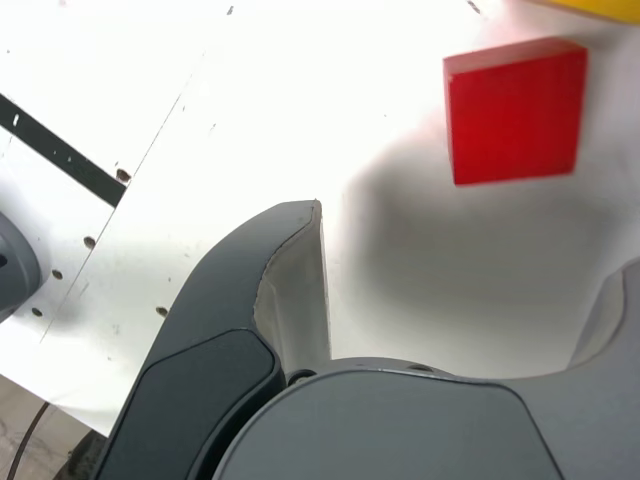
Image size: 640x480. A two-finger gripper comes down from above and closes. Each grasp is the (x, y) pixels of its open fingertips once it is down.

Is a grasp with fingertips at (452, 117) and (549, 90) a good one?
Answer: No

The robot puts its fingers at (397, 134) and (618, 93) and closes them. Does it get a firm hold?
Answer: Yes

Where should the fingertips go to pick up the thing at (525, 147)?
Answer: [[417, 117], [590, 90]]

